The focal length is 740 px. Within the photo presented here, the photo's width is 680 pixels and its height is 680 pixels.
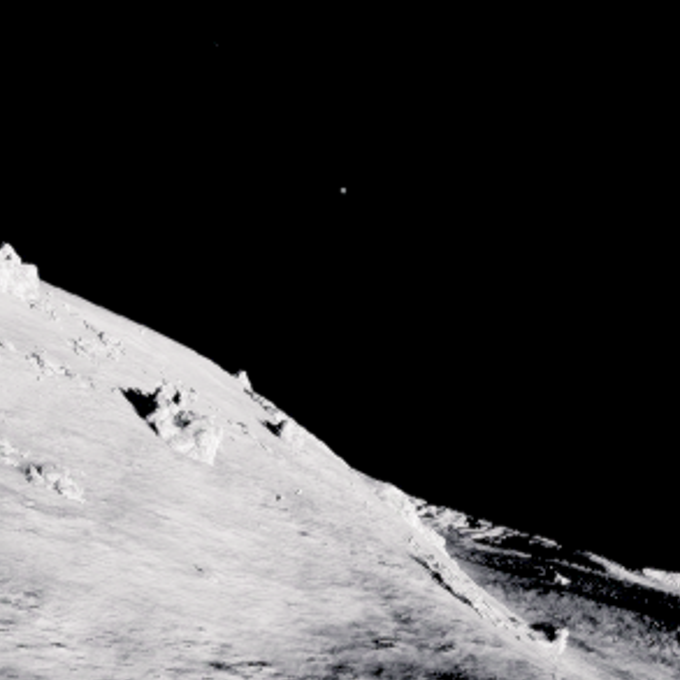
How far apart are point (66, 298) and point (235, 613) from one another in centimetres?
4698

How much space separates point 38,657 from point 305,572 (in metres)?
21.8

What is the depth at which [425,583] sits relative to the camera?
48462 mm

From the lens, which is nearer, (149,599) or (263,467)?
(149,599)

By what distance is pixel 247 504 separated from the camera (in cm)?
4560

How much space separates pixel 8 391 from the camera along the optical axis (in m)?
38.9

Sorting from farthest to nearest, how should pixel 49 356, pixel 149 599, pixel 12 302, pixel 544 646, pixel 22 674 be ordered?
pixel 544 646 → pixel 12 302 → pixel 49 356 → pixel 149 599 → pixel 22 674

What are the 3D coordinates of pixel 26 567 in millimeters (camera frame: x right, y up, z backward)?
(-10171, -7412, -22906)

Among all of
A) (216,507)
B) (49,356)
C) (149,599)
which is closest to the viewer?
(149,599)

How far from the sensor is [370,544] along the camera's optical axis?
172 feet

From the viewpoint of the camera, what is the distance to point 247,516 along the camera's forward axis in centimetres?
4333

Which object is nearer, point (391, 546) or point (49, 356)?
point (49, 356)

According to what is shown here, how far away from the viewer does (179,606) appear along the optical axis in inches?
1058

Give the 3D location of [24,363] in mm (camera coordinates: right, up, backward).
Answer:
(-20454, -1646, -45073)

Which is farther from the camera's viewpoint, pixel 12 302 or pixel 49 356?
pixel 12 302

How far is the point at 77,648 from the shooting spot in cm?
1991

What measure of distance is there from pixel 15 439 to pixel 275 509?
1955 cm

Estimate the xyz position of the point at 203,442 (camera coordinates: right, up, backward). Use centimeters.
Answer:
(-932, -680, -4868)

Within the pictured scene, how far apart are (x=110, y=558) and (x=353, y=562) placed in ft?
66.6

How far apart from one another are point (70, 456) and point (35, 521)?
929 cm

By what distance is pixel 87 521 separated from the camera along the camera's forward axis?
29519mm

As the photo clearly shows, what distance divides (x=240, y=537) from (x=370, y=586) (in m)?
7.74

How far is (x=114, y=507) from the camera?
32764 mm
